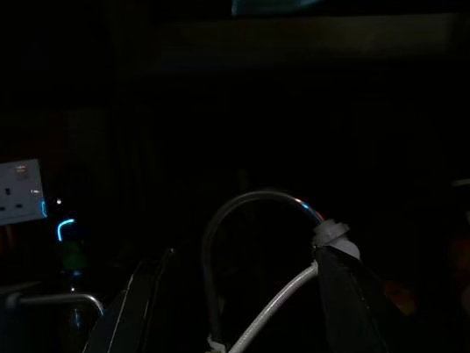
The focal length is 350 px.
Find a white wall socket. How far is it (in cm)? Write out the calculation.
Pixel: (8, 189)
Edge pixels: (4, 163), (13, 222)
Apparent size = √((13 - 4)² + (222 - 163)²) = 60 px
Actual size ≈ 7.9 cm
Depth = focal length · actual size / apparent size = 350 · 7.9 / 60 = 46.1 cm
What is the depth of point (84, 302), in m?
0.303
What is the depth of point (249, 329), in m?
0.353
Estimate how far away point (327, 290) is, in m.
0.100
